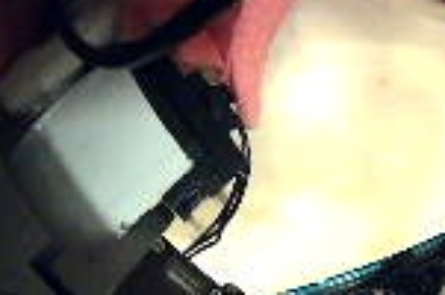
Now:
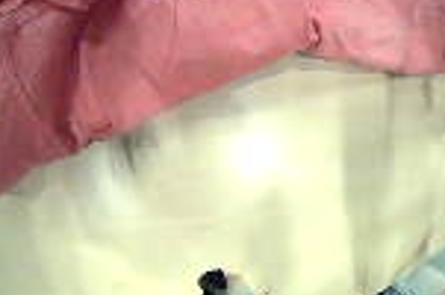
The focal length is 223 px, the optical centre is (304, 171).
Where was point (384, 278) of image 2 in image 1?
out of view
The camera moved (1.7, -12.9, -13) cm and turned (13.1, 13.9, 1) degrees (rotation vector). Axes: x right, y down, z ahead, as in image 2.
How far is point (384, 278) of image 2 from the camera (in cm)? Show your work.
Match in image 1: out of view, so can't triangulate
Depth ~ 36.6 cm
